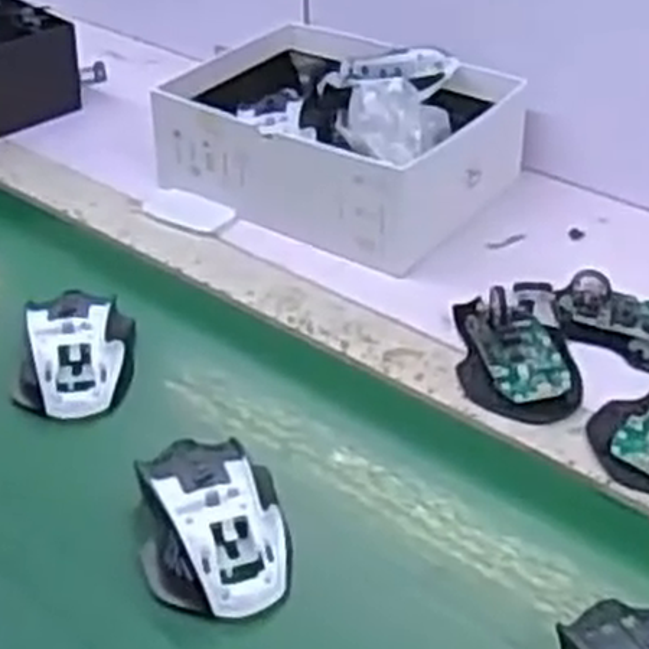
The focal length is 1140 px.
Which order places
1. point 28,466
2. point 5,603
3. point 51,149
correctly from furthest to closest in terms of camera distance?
1. point 51,149
2. point 28,466
3. point 5,603

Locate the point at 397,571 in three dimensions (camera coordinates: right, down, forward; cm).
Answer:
(3.7, 12.4, 59.8)

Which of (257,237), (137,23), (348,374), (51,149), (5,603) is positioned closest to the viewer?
(5,603)

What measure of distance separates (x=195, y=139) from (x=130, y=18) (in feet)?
1.773

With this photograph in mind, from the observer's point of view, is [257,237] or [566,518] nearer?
[566,518]

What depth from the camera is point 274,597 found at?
1.912ft

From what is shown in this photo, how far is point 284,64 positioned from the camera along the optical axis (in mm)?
980

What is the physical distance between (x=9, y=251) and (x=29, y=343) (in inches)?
6.74

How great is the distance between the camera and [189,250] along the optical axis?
843 mm

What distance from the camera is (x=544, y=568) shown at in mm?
596

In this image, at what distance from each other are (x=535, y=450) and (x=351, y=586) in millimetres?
146

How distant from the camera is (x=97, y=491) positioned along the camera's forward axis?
0.638m

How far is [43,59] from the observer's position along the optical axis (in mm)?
1006

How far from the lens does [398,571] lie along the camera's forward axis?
1.962 ft

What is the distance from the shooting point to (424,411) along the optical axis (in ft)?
2.278

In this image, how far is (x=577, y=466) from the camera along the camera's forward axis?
2.162 ft

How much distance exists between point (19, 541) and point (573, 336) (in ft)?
1.214

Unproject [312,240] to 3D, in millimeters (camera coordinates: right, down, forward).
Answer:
(-9, -63, 848)

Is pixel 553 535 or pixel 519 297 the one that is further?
pixel 519 297

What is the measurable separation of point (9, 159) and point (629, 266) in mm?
522

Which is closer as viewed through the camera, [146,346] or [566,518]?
[566,518]

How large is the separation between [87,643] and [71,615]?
0.019m

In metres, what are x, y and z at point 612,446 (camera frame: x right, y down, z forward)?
(0.163, 0.068, 0.663)
